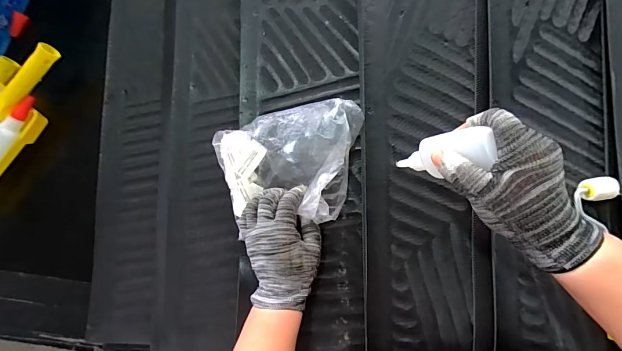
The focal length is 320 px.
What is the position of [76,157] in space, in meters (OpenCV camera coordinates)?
(-0.383, -0.030, 0.529)

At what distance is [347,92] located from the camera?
405 mm

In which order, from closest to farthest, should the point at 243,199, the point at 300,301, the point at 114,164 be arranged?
1. the point at 300,301
2. the point at 243,199
3. the point at 114,164

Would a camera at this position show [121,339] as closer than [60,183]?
Yes

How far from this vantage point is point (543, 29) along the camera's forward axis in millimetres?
381

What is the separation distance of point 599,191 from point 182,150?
0.514 metres

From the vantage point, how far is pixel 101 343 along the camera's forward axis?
0.469 metres

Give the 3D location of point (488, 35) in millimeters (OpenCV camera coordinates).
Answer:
(209, -164, 380)

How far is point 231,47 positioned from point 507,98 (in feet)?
1.182

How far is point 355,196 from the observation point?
0.401 meters

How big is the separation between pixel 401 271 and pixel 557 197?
17.8 centimetres

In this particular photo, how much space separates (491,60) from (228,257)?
0.413 metres

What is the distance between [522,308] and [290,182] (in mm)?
305

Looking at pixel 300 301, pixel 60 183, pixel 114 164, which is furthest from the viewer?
pixel 60 183

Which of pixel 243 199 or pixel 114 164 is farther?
pixel 114 164

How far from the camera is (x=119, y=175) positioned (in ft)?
1.552

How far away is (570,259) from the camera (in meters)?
0.255

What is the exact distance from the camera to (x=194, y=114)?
452 mm

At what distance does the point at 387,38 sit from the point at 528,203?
0.777 ft

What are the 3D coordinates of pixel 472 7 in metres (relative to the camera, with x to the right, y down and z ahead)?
(0.196, -0.203, 0.392)

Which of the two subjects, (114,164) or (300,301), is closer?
(300,301)

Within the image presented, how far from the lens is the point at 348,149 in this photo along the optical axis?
39.9 centimetres

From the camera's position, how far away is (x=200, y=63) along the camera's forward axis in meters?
0.453
